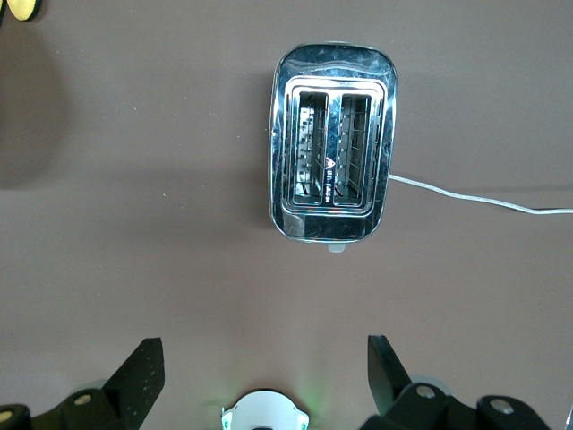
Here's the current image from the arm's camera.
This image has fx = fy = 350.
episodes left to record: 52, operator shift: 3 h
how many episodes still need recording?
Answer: 52 episodes
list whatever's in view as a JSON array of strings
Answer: ["toaster", "white cord", "black gripper parts", "rounded white piece", "yellow and black object"]
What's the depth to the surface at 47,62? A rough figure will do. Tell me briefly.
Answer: About 569 mm.
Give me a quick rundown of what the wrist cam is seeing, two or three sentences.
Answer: A shiny two-slot toaster sits on a plain grey-brown surface, with a white cord running off to the right. Black gripper parts and a rounded white piece show along the bottom edge. Part of a yellow and black object pokes in at the top left corner.
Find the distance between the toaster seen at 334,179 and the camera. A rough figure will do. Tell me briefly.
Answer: Around 446 mm.
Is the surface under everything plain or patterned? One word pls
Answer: Plain
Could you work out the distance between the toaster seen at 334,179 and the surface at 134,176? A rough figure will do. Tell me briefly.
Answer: Around 378 mm.
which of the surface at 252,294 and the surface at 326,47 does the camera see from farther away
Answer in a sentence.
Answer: The farther one is the surface at 252,294.
